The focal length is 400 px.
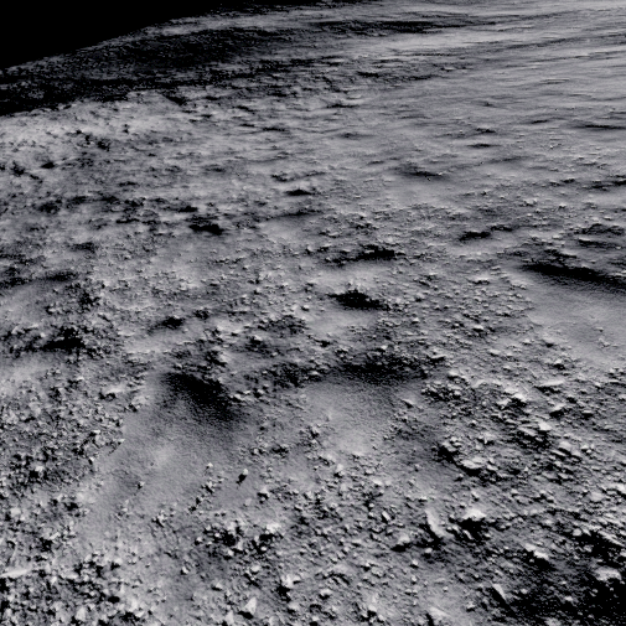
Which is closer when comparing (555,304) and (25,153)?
(555,304)

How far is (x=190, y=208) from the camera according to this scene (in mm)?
8376

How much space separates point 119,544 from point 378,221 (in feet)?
16.4

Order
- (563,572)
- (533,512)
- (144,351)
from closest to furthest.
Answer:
(563,572) → (533,512) → (144,351)

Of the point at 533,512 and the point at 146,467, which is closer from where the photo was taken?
the point at 533,512

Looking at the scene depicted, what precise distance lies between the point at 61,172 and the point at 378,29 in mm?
31168

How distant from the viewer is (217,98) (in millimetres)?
20680

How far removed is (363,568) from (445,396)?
141cm

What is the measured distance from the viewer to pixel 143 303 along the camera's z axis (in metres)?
5.59

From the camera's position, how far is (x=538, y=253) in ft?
14.9

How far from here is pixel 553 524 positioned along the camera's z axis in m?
2.35

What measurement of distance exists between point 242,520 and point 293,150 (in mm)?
9806

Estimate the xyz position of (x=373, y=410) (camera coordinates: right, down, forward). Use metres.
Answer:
(0.52, 0.80, 3.31)

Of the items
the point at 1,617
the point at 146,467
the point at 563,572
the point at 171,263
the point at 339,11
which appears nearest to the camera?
the point at 563,572

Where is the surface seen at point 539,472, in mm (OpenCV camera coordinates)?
(1527, 1066, 2600)

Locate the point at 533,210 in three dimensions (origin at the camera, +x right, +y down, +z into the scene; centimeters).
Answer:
(321, -150, 542)

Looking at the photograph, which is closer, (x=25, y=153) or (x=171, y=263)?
(x=171, y=263)

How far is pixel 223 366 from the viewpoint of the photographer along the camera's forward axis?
4.19m

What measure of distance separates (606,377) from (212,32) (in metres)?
46.1

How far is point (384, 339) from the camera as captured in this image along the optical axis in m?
3.97

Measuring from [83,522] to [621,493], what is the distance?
3.68m

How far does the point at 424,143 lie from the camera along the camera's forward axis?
902 centimetres

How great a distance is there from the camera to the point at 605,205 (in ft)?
16.8
